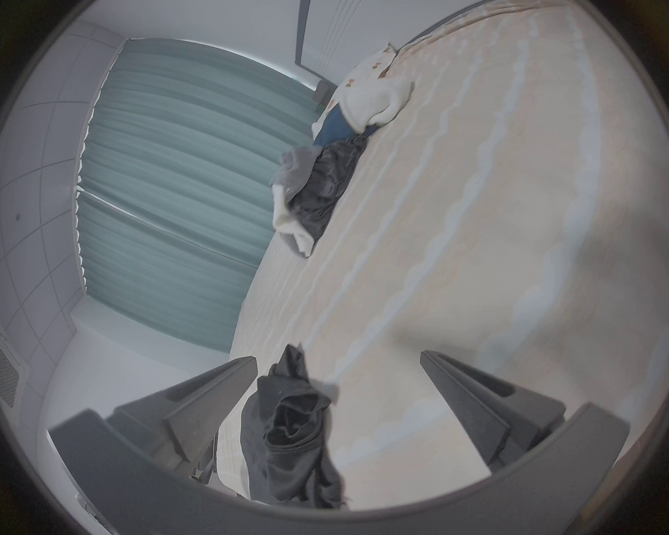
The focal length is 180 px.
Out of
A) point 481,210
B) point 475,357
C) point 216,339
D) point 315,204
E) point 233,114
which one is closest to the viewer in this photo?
point 475,357

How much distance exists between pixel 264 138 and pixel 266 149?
95mm

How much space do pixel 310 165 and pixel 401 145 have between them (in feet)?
0.659

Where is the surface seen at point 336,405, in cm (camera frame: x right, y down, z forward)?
(0.2, 13.1, 14.7)

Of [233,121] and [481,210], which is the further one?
[233,121]

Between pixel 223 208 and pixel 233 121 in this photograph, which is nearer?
pixel 233 121

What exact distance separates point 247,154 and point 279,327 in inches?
59.53

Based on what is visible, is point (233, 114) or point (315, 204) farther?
point (233, 114)

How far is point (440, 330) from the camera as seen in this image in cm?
10.0

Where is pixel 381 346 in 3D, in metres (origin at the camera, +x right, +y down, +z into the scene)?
(0.038, 0.063, 0.136)

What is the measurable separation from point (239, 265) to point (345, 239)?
1.778 meters

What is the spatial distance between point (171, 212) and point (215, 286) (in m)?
0.892

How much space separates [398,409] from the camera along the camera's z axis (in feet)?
0.322

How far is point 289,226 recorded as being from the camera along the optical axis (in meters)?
0.350

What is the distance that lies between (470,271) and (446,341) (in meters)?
0.046

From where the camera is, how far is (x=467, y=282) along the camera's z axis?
0.313 ft

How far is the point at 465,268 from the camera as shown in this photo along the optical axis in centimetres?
9.9

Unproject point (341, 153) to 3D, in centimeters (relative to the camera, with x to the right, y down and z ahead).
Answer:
(1.6, -24.4, 34.7)

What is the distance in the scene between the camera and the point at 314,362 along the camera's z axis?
20.9cm

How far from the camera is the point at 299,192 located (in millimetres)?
345

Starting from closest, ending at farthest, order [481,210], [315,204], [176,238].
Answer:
[481,210], [315,204], [176,238]

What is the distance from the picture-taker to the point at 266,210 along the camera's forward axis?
1538mm

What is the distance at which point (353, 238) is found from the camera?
0.788ft
